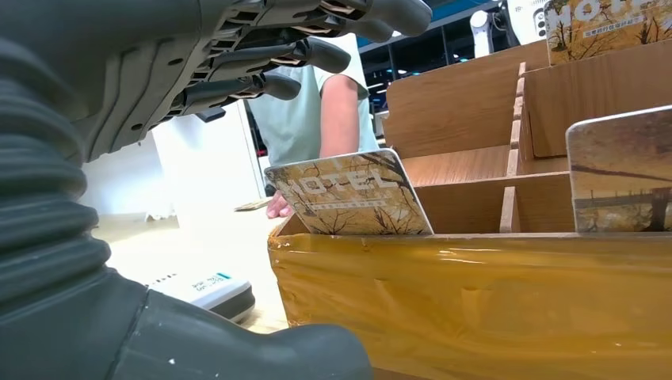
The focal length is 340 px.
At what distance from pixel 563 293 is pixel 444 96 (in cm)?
16.1

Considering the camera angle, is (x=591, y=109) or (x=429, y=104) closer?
(x=591, y=109)

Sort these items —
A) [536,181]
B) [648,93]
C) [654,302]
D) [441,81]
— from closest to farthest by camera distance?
[654,302] → [536,181] → [648,93] → [441,81]

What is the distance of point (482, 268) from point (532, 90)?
0.412ft

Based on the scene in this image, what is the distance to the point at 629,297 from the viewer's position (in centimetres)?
8.1

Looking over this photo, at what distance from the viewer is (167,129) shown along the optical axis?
1.821ft

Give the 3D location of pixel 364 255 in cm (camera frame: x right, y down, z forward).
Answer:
(0.9, 2.2, 12.0)

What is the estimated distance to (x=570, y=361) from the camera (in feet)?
0.30

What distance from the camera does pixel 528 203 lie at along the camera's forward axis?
11.4 cm

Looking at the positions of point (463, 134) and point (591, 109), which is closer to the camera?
point (591, 109)

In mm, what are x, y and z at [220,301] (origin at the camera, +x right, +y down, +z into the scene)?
(-72, 66, 208)

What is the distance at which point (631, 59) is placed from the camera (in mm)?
156

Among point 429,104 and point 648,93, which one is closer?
point 648,93

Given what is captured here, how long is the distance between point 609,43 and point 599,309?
13.9 centimetres

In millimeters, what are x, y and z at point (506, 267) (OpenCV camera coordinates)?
(47, 21, 95)

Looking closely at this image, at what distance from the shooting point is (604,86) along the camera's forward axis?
164mm

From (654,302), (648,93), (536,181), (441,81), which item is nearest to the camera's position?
(654,302)

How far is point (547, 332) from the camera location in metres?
0.09

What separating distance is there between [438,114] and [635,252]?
163mm

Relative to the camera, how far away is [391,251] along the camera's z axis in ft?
0.37

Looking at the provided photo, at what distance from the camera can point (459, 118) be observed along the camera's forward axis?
0.728 feet
